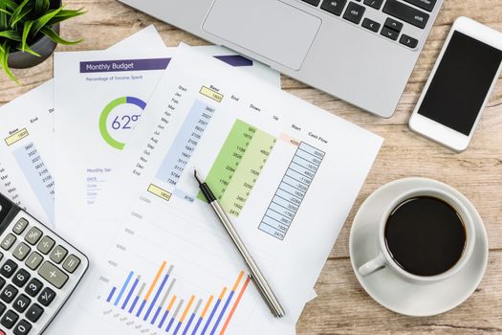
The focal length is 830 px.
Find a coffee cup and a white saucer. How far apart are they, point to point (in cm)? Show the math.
Coffee cup: pixel (423, 236), depth ~ 74.2 cm
White saucer: pixel (399, 286), depth ~ 76.6 cm
Offset in the image plane ~ 5.1 cm
Depth offset = 76.6 - 74.2 = 2.4 cm
Total distance = sqrt(offset in the image plane**2 + depth offset**2) = sqrt(5.1**2 + 2.4**2) = 5.6 cm
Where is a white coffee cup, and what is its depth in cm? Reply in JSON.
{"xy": [385, 254], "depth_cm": 71.4}
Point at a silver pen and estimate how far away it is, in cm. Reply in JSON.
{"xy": [241, 250], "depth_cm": 78.4}
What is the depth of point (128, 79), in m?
0.822
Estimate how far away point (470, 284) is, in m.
0.757
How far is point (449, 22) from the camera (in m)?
0.821
